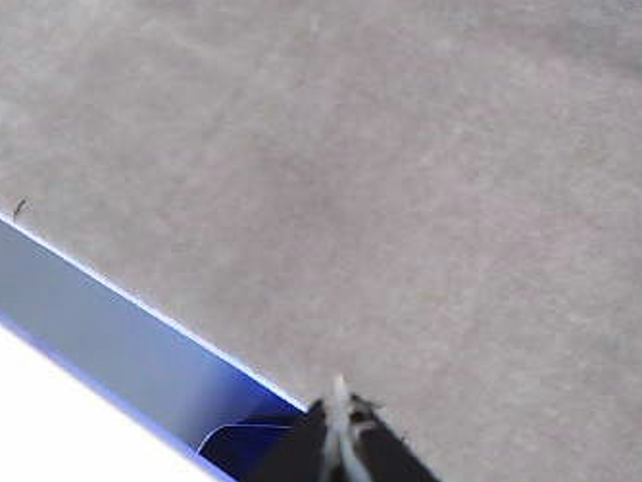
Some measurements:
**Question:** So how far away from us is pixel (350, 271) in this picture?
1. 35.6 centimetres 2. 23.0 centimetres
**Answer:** 1. 35.6 centimetres

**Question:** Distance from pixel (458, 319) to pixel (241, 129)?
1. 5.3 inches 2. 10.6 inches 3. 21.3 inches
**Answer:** 1. 5.3 inches

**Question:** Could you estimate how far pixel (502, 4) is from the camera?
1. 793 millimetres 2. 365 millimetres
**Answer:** 2. 365 millimetres

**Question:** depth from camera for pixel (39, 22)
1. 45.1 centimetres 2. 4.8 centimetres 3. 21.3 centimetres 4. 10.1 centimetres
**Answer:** 1. 45.1 centimetres

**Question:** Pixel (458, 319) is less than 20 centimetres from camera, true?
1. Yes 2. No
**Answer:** 2. No

